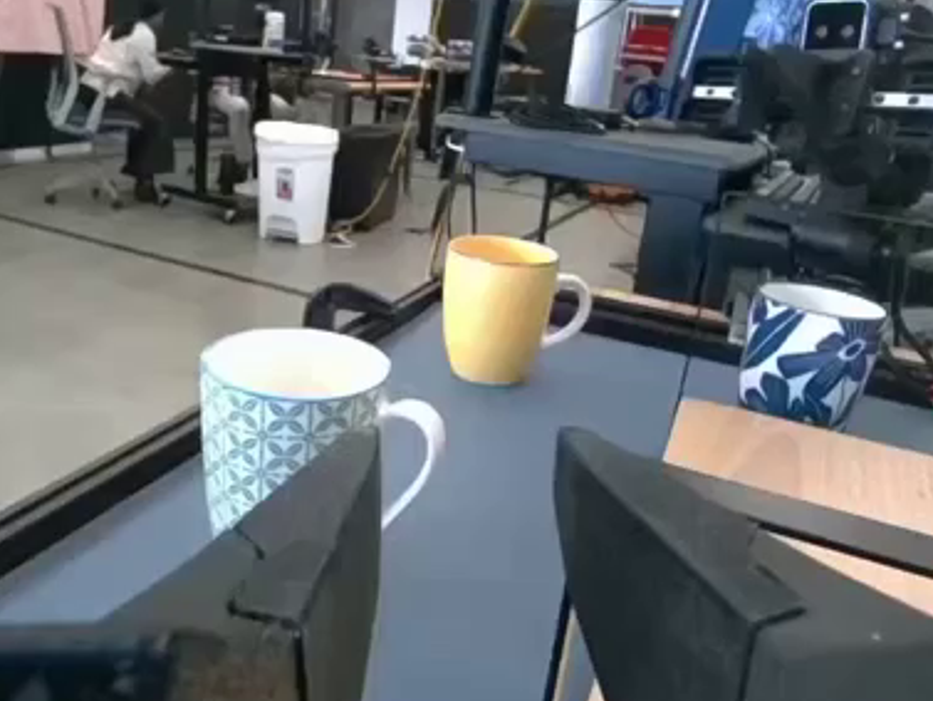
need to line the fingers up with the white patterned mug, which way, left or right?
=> left
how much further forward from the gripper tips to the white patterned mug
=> 18.6 centimeters
